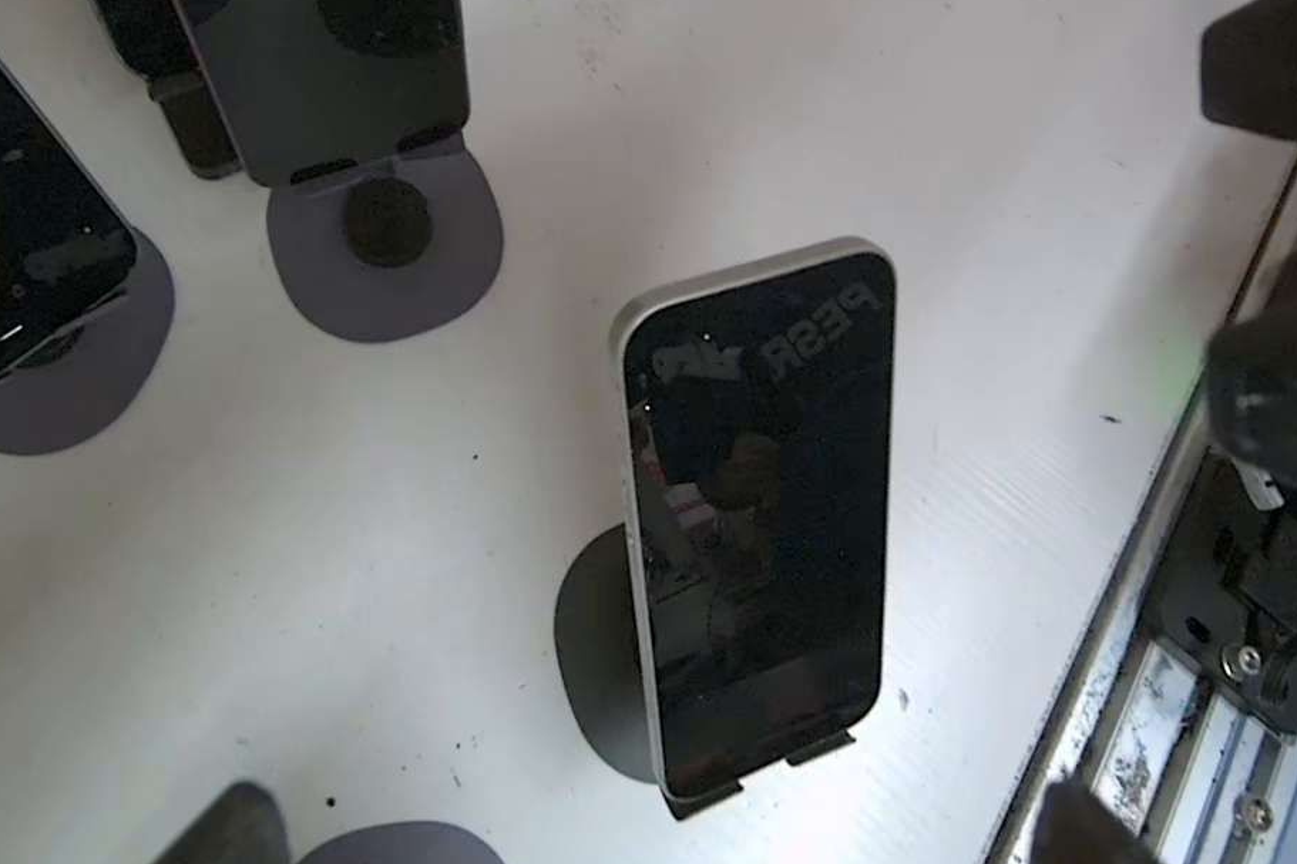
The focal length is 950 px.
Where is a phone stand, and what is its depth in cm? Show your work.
Position in the image: (386, 241)
Edge pixels: (280, 281), (498, 214)
Size in the image = √((498 − 280)² + (281 − 214)²) = 228 px
True size ≈ 8.2 cm
Distance from the camera = focal length × true size ÷ size in the image = 950 × 8.2 ÷ 228 = 34.2 cm
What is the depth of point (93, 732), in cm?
28.8
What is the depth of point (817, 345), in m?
0.223
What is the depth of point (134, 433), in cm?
31.8
